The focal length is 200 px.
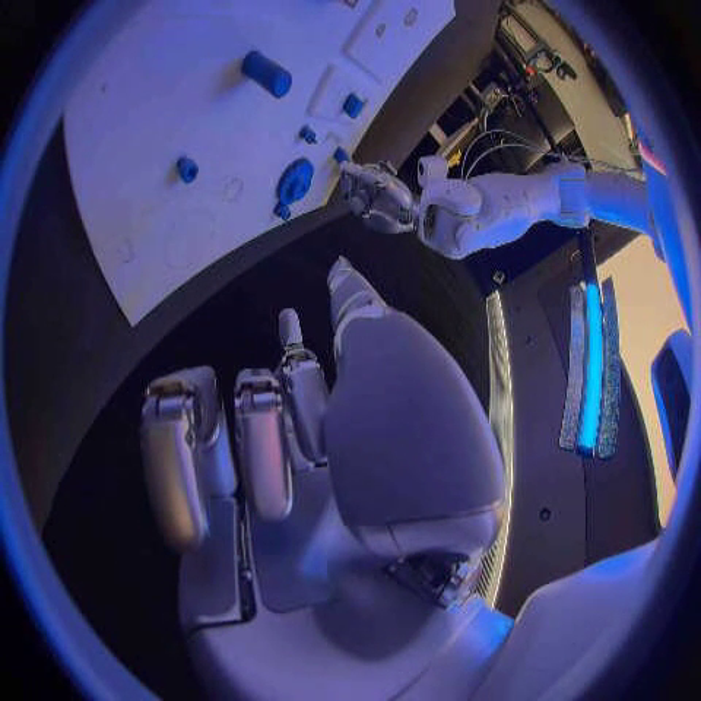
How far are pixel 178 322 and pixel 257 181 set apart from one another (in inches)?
8.37

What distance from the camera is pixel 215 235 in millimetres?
193

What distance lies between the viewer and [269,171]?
190mm

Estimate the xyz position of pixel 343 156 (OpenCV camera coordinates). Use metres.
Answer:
(-0.002, -0.253, 0.263)

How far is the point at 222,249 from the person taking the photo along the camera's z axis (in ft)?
0.731

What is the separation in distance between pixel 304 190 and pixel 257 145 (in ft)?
0.357

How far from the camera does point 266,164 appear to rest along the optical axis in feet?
0.581

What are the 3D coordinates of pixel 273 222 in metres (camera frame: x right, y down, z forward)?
(-0.118, -0.168, 0.287)

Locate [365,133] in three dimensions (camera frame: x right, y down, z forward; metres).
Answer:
(0.037, -0.314, 0.273)

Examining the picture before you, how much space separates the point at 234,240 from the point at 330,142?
18.2 centimetres

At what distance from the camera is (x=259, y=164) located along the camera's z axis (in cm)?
16.9

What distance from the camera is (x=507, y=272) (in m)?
2.102

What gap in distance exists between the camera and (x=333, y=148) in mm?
248

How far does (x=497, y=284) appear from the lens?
221.9cm

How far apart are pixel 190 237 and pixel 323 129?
7.76 inches

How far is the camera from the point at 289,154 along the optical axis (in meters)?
0.193
